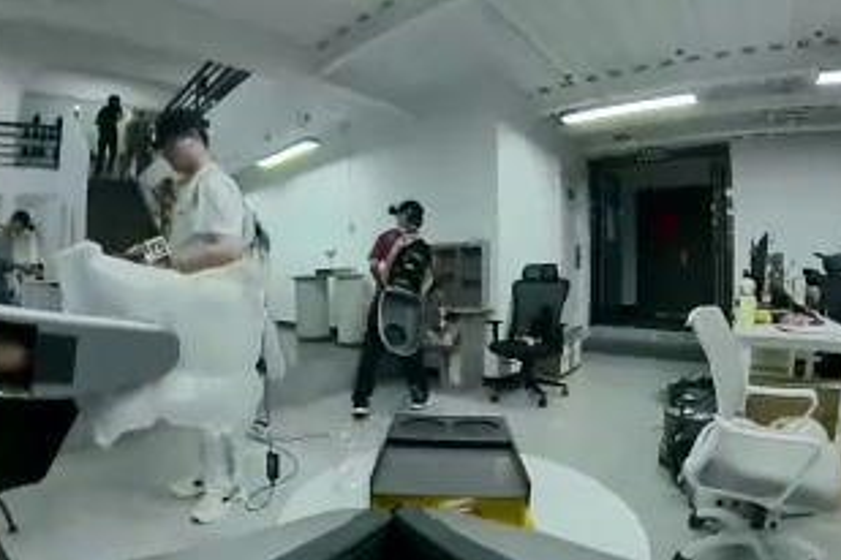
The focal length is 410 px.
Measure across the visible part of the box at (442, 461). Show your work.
Physical size ~ 21.6 cm
Opposite edges: (378, 453), (529, 473)
Size in the image = sqrt((529 - 378)**2 + (473 - 453)**2) = 152 px
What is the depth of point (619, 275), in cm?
459.7
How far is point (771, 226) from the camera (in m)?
3.50
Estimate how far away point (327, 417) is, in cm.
278.9
